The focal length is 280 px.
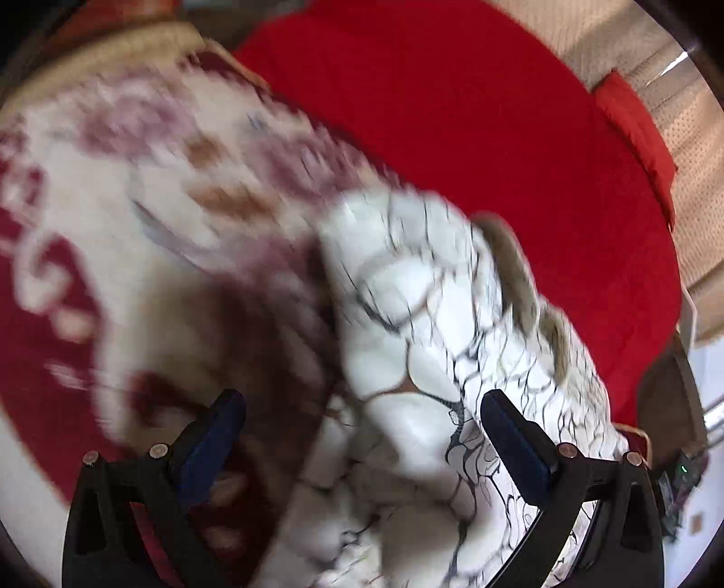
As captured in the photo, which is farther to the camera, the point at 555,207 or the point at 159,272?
the point at 555,207

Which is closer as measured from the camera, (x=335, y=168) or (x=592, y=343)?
(x=335, y=168)

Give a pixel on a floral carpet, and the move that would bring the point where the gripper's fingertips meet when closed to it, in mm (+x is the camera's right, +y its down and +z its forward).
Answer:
[150, 190], offset (-142, -115, 4)

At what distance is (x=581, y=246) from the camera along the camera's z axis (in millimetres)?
415

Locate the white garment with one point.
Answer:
(407, 344)

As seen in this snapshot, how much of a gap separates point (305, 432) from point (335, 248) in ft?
0.347

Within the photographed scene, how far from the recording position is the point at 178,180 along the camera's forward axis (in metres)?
0.153

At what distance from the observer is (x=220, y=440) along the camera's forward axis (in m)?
0.081

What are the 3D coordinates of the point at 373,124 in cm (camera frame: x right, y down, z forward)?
(2.2, -29.1, 36.5)

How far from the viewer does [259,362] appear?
13.3 centimetres

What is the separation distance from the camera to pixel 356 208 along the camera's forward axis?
181 millimetres

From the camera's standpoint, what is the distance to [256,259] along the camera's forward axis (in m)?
0.161

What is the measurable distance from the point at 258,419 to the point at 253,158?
0.215 metres

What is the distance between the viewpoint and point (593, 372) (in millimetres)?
287

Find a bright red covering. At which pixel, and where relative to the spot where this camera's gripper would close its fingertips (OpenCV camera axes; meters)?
[453, 113], offset (0.156, -0.364, 0.231)

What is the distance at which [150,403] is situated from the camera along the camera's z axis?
9.4cm

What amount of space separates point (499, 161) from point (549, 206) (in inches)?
5.07

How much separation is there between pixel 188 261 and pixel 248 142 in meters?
0.163

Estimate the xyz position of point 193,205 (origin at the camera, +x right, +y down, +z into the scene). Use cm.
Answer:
(-11.1, -6.9, 15.1)

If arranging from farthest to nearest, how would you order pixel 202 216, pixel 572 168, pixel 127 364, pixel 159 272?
pixel 572 168 > pixel 202 216 > pixel 159 272 > pixel 127 364
